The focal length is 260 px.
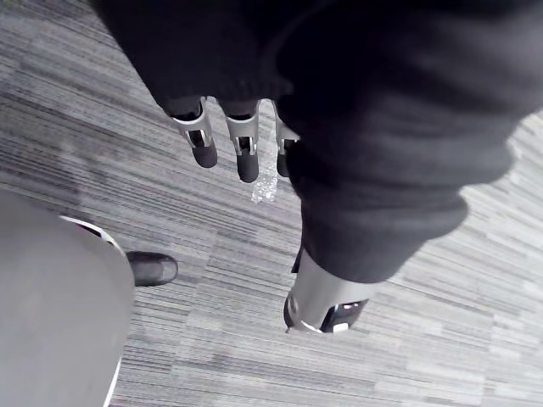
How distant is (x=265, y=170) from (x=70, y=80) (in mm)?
417

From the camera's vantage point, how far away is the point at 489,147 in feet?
0.21

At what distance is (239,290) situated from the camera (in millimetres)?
585

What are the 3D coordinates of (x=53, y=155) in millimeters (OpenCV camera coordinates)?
(-424, -106, 483)

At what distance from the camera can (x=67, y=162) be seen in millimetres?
490

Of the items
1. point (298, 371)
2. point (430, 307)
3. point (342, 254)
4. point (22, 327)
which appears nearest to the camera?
point (342, 254)

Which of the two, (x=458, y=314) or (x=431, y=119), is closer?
(x=431, y=119)

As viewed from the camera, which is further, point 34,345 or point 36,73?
point 36,73

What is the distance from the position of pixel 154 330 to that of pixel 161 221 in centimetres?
22.8

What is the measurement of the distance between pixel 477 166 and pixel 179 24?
3.43 inches

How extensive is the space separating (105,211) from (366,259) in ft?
1.83

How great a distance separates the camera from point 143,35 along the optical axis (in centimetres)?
7.7

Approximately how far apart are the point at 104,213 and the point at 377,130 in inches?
22.74

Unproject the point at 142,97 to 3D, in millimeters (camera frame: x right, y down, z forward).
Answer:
(-282, -237, 531)

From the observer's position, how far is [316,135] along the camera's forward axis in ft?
0.24

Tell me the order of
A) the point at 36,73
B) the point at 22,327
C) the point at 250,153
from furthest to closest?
the point at 36,73
the point at 250,153
the point at 22,327

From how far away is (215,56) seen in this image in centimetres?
8.2

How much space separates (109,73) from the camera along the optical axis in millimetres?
515

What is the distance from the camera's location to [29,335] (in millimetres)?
127

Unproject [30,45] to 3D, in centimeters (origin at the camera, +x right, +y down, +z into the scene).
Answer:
(-47.2, -31.7, 47.8)

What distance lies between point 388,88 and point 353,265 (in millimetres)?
63

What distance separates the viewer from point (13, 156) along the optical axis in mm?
465

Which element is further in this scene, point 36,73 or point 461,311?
point 461,311
